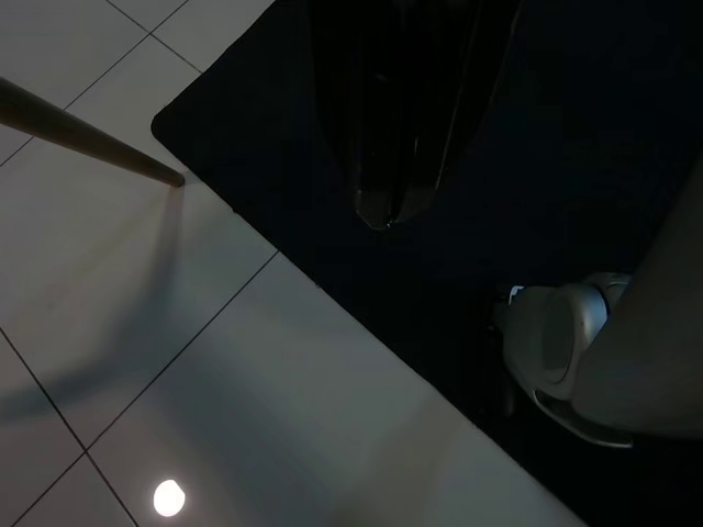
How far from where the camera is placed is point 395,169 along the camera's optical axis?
7.8 centimetres

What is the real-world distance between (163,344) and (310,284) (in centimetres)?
26.5

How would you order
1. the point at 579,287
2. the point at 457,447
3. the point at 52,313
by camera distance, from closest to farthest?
the point at 579,287 → the point at 457,447 → the point at 52,313

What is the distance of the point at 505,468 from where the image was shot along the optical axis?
0.565 m

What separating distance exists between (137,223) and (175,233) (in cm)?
7.2

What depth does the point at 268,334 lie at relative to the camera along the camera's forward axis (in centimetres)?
68.8

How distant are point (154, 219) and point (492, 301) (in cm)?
58.0

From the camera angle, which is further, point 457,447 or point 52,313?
point 52,313

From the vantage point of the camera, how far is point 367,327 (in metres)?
0.648

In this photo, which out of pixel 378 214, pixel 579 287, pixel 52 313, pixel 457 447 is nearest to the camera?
pixel 378 214

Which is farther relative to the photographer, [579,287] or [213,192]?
[213,192]

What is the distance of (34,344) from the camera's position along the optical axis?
2.462 feet

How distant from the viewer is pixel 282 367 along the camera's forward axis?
665mm

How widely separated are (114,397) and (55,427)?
0.104 metres

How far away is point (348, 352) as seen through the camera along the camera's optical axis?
0.652m

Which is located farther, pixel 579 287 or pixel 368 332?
pixel 368 332

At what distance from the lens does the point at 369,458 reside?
0.600 metres

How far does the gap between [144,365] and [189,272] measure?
0.547ft

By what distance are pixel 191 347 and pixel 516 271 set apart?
51.7 centimetres

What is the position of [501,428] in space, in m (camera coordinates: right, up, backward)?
(0.197, -0.212, -0.575)

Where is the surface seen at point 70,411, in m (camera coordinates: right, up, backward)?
(-0.461, -0.233, -0.703)

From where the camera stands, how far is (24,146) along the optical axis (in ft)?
2.813

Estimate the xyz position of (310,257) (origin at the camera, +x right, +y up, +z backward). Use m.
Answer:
(-0.068, 0.019, -0.701)
